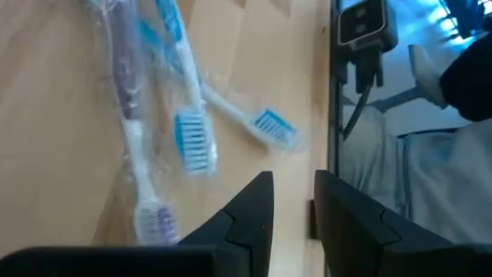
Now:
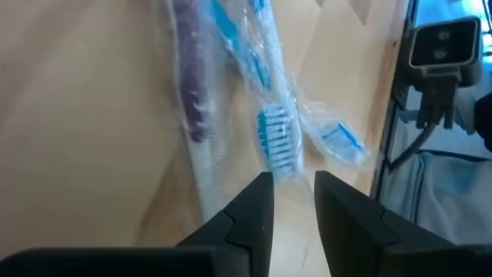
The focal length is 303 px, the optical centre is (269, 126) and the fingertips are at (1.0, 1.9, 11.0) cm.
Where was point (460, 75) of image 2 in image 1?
[381, 41]
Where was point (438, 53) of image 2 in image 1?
[359, 28]
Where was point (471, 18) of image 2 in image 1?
out of view
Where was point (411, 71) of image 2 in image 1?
[341, 48]
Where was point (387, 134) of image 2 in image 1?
[334, 105]
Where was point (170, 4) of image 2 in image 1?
[108, 24]
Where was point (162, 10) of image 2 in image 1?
[101, 31]
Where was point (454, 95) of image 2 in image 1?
[379, 59]
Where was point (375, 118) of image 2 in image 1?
[319, 93]
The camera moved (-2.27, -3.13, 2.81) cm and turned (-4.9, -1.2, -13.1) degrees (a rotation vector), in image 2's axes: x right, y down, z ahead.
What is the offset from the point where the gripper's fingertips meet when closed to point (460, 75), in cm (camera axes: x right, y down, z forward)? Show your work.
Same point in image 1: (381, 41)
Lens distortion: small
With the camera's turn undone = (381, 41) rotated by (4.9, 1.2, 13.1) degrees = (411, 41)
Disparity in x = 411 − 460 = -49 px
Pixels from centre = 411 − 269 = 142 px
Depth = (focal length × move right − pixels from centre × move ahead) ÷ disparity = (303 × (-2.27) − 142 × 2.81) ÷ (-49) = (-687.81 − 399.02) ÷ (-49) = -1086.83 ÷ (-49) = 22.2 cm
Right of the camera ≈ 14.2 cm
Down from the camera ≈ -3.8 cm
Offset = (right, down, depth) − fingertips = (14.2, -3.8, 22.2) − (1.0, 1.9, 11.0) = (13.2, -5.7, 11.2) cm
Would the fingertips close on that exact spot? no
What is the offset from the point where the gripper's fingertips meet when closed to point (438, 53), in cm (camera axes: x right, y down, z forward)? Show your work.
Same point in image 1: (359, 28)
Lens distortion: small
With the camera's turn undone = (359, 28) rotated by (4.9, 1.2, 13.1) degrees = (392, 23)
Disparity in x = 392 − 438 = -46 px
Pixels from centre = 392 − 269 = 123 px
Depth = (focal length × move right − pixels from centre × move ahead) ÷ disparity = (303 × (-2.27) − 123 × 2.81) ÷ (-46) = (-687.81 − 345.63) ÷ (-46) = -1033.44 ÷ (-46) = 22.5 cm
Right of the camera = (x − centre x) × depth ÷ focal length = (438 − 269) × 22.5 ÷ 303 = 12.5 cm
Down from the camera = (y − centre y) × depth ÷ focal length = (53 − 126) × 22.5 ÷ 303 = -5.4 cm
Offset = (right, down, depth) − fingertips = (12.5, -5.4, 22.5) − (1.0, 1.9, 11.0) = (11.5, -7.3, 11.5) cm
Would the fingertips close on that exact spot? no
